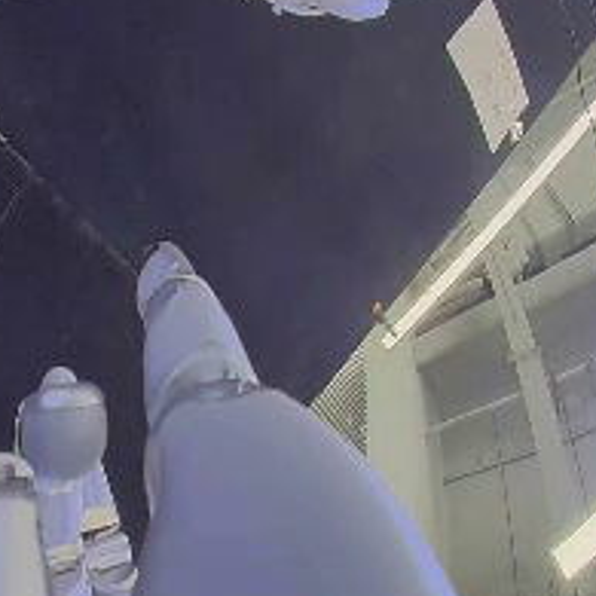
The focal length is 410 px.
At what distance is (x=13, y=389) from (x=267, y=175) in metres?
0.719

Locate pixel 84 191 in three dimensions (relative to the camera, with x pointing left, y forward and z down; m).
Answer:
(0.493, 0.908, -0.230)

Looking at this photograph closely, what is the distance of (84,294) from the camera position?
842 millimetres

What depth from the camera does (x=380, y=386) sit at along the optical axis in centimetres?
238.9

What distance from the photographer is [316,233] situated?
115.5 centimetres

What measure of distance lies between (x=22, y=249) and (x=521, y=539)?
286.0cm

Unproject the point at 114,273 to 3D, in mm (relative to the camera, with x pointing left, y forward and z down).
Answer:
(430, 931, -61)

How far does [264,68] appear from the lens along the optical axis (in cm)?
96.9

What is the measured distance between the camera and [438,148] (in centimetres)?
117.7

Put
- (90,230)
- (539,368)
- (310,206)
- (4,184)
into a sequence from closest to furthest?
(4,184) < (90,230) < (310,206) < (539,368)

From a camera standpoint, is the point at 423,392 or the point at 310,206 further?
the point at 423,392

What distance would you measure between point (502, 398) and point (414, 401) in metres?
0.634

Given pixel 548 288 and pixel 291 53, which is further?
pixel 548 288

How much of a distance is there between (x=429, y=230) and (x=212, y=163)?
2.144ft

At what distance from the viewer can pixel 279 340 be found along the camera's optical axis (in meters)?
1.231

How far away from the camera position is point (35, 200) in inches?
31.99

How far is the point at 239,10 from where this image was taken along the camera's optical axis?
906 millimetres

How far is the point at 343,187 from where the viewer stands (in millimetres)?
1132

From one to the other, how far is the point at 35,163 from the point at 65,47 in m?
0.230

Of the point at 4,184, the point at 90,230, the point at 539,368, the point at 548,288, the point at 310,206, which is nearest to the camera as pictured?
the point at 4,184

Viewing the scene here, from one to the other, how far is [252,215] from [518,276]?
270.2 cm

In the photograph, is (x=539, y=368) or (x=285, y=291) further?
(x=539, y=368)

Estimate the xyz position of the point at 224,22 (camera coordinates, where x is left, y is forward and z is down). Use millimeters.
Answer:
(138, 904, -515)
